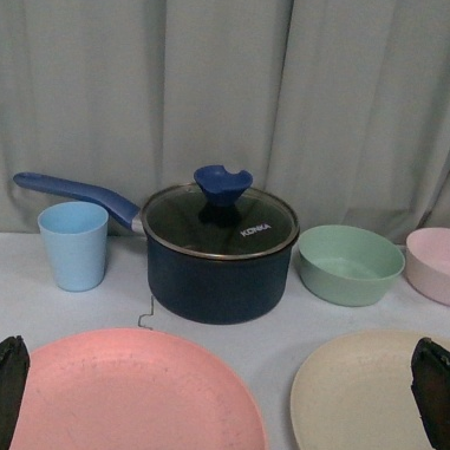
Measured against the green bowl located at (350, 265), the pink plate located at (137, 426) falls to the left in the image.
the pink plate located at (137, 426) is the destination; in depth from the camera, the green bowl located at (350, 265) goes closer
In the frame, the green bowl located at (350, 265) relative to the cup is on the right.
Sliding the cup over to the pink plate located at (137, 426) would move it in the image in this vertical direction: down.
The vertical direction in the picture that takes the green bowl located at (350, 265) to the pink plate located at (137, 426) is down.
